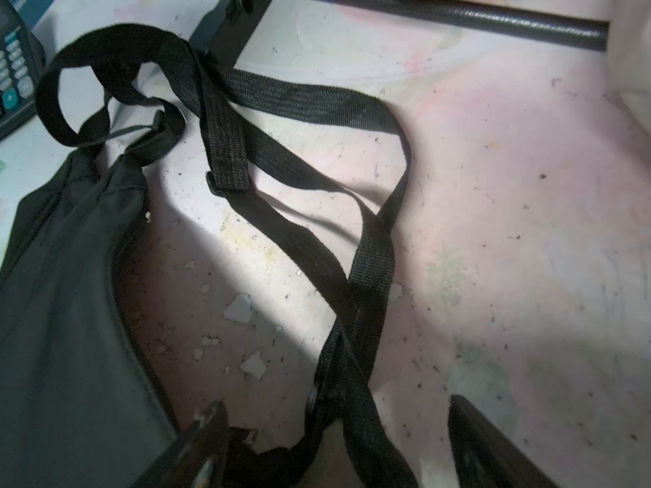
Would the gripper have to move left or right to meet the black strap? Left
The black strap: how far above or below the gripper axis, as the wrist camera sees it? Up 0.124 metres
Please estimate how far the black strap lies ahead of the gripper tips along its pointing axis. About 0.186 metres
